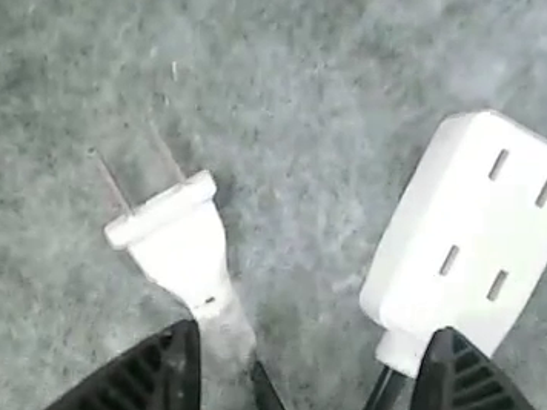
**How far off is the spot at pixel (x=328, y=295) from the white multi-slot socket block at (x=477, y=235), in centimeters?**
4 cm.

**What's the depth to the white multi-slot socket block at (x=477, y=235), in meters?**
0.14 m.

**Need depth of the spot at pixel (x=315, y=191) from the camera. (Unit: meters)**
0.15 m.

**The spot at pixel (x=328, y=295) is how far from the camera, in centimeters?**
16 cm.

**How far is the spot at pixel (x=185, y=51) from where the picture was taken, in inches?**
6 in.

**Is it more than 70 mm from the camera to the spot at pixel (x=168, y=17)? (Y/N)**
Y.

